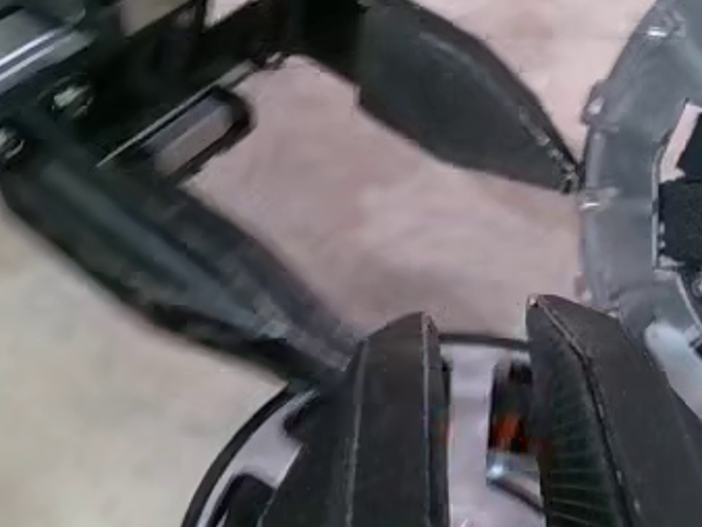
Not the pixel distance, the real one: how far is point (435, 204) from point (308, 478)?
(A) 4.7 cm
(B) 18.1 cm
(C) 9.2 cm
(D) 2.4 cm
B

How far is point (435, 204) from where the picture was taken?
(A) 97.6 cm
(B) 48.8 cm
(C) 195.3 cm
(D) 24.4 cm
D

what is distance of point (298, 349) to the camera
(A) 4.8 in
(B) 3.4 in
A

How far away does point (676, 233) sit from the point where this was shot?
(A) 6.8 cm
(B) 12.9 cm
B

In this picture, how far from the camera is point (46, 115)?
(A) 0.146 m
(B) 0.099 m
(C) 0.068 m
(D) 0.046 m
A

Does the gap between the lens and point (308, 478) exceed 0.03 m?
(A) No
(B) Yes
B

